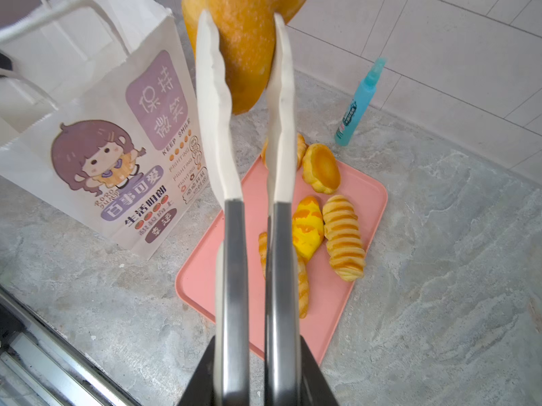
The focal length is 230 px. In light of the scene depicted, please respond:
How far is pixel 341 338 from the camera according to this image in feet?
1.224

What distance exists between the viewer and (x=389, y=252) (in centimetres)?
44.1

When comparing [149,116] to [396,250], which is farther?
[396,250]

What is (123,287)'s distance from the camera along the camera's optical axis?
37.4 cm

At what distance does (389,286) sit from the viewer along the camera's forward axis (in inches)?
16.36

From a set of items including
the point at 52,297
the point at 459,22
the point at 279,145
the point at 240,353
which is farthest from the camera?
the point at 459,22

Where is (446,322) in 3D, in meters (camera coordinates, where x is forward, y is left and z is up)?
(0.399, -0.300, -0.193)

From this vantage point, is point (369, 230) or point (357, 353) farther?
point (369, 230)

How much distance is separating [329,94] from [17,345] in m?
0.766

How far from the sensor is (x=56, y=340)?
1.097 ft

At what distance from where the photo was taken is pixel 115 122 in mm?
218

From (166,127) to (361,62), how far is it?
1.583ft

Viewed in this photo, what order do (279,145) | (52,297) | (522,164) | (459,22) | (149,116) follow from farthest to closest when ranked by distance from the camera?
(522,164) → (459,22) → (52,297) → (149,116) → (279,145)

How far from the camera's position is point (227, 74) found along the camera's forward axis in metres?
0.103

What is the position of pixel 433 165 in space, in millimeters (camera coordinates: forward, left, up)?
(533, -355, 74)

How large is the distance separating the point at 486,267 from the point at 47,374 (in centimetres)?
77.0

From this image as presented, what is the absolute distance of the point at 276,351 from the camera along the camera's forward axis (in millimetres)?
62

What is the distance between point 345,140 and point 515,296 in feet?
1.335

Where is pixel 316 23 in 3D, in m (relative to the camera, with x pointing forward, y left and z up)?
(0.546, -0.099, 0.371)

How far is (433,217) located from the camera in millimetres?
481

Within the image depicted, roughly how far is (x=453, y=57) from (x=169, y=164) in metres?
0.550

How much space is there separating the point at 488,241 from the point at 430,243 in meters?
0.116
